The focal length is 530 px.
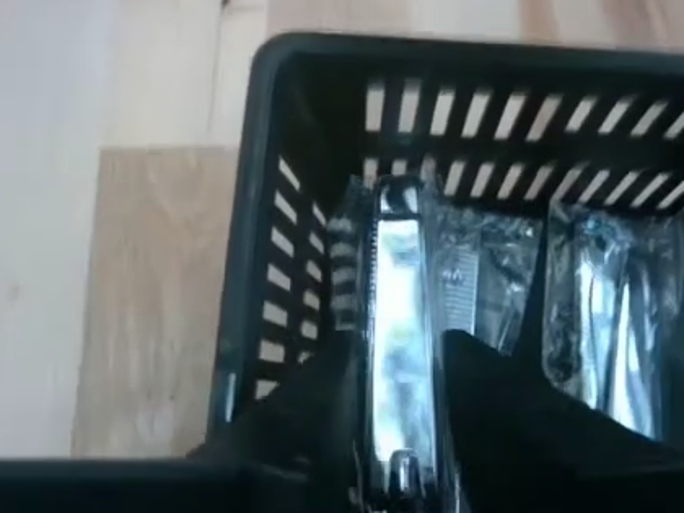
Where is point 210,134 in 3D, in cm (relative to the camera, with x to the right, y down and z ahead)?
(-3.7, -3.5, 15.1)

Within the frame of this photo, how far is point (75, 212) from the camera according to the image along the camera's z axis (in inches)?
5.75

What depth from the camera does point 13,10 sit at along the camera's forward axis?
0.16m

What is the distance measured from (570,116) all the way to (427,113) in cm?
2.8

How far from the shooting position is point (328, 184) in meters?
0.12

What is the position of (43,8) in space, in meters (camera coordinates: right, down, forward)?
(-0.091, -0.075, 0.163)

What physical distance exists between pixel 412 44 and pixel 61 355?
11.4 centimetres

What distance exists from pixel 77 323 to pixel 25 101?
2.69 inches

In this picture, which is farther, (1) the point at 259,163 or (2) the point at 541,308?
(2) the point at 541,308

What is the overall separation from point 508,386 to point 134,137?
12.4 cm

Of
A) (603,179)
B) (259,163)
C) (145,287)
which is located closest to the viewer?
(259,163)

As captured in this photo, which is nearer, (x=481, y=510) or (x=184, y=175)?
(x=481, y=510)

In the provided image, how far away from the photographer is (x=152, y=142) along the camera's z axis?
0.15 m

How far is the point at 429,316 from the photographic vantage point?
101 millimetres

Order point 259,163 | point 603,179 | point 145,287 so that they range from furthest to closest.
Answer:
point 145,287 > point 603,179 > point 259,163

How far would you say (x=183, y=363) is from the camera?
135 millimetres

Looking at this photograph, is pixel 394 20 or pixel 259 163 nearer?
pixel 259 163

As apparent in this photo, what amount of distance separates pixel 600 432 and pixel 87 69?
6.36 inches

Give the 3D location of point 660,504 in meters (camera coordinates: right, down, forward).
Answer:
(0.026, 0.020, 0.042)

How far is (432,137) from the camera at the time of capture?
11.0 centimetres

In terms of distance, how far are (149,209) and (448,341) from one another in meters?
0.09

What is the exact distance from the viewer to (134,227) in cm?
14.5

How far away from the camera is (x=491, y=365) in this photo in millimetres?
85
